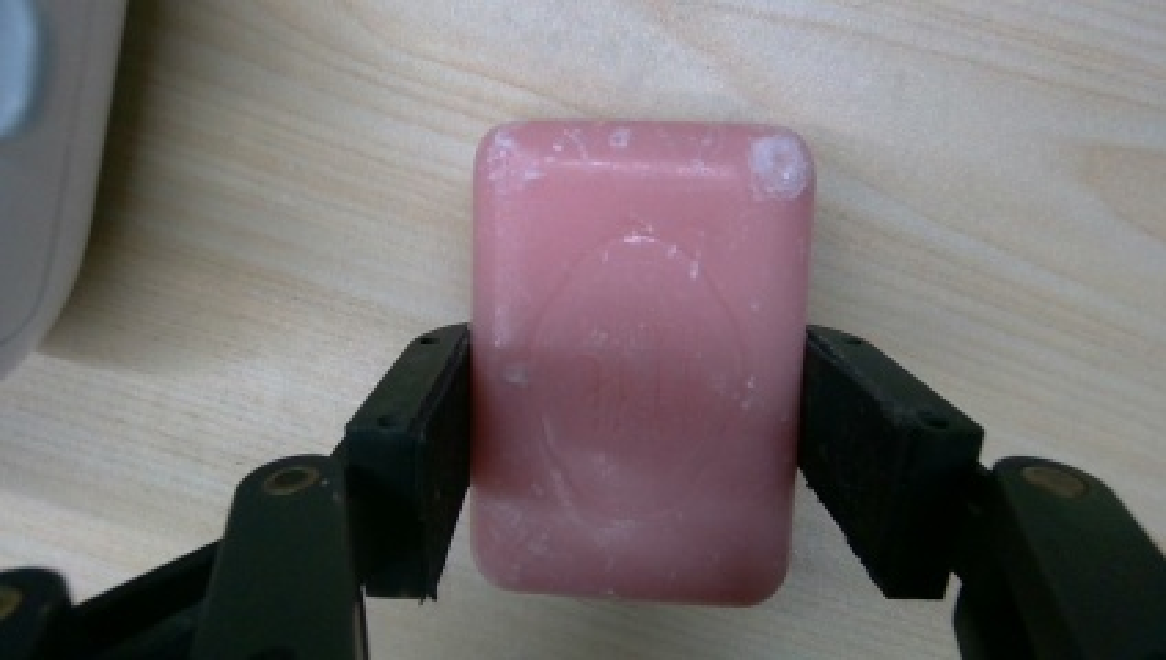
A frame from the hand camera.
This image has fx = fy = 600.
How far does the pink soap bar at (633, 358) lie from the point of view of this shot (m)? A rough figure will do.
0.08 m.
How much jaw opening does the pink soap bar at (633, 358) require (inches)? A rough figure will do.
2 in.
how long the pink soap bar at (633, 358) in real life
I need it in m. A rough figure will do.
0.07 m.
